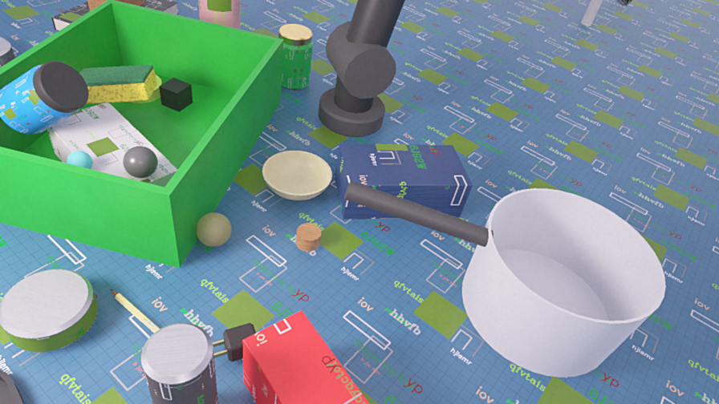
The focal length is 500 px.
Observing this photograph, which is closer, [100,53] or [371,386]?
[371,386]

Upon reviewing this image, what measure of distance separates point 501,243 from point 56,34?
70.2 centimetres

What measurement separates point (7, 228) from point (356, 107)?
1.701 feet

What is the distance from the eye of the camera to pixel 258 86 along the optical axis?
2.452 ft

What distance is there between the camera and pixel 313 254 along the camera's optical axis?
0.66 metres

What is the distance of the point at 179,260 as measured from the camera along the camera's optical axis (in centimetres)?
60.0

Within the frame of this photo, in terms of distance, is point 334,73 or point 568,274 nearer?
point 568,274

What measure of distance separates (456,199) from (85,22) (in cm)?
62.8

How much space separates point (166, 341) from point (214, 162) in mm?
296

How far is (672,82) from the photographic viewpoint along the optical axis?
1.22 m

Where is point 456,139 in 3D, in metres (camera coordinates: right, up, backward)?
(0.173, 0.111, -0.899)

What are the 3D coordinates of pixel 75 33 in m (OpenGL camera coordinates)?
(-0.428, 0.255, -0.758)

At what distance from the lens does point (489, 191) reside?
80.6 cm

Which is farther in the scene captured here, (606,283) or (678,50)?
(678,50)

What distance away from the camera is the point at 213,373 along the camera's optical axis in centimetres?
41.4

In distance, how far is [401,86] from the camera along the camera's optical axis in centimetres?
100.8

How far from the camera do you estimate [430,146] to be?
2.488ft
